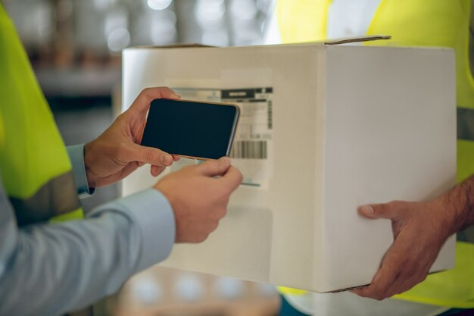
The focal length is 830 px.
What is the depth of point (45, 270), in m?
1.118
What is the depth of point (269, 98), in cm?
142.4
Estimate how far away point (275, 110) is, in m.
1.422
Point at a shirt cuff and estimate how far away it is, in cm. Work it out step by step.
Position in the image: (151, 224)
Endpoints: (143, 190), (160, 261)
Size in the image = √((160 - 143)² + (261 - 190)²) = 73 px
True size ≈ 10.5 cm
Depth = focal length · true size / size in the image = 830 · 10.5 / 73 = 119.4 cm
